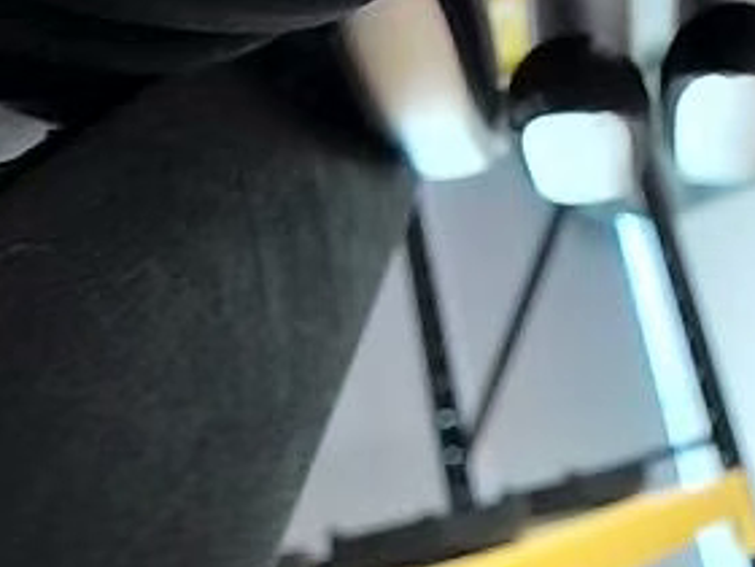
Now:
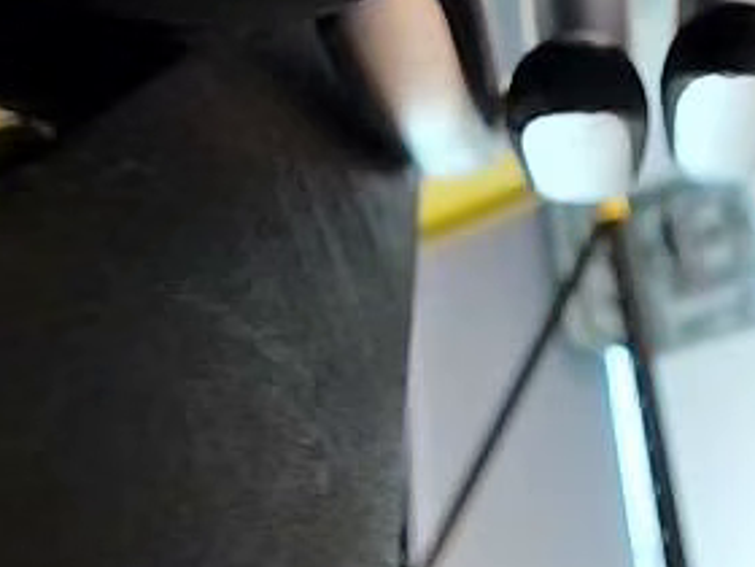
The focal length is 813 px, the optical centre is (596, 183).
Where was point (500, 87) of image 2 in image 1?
on the gripper
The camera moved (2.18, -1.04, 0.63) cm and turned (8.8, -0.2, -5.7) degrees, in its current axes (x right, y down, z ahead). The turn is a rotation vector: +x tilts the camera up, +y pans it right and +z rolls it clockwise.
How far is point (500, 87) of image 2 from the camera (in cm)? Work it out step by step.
In image 1: it moves with the camera, so can't triangulate
Depth ≈ 11.6 cm
